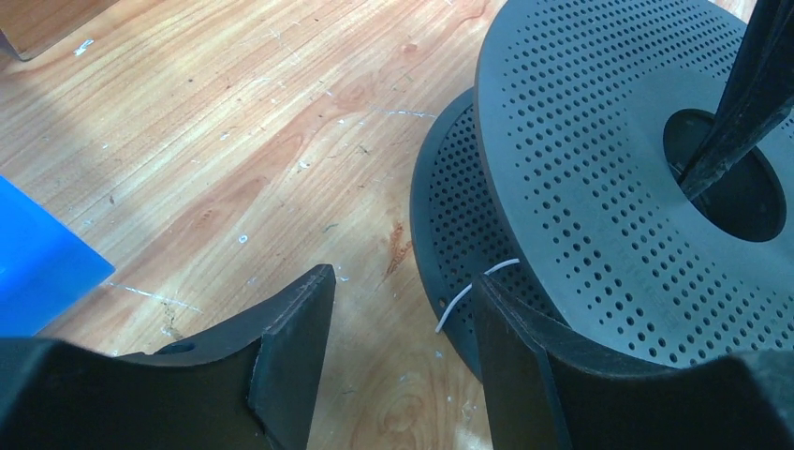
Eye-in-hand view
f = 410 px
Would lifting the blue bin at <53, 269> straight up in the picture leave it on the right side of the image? no
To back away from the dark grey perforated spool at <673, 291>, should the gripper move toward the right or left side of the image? left
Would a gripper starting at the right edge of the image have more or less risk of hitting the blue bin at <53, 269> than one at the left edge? less
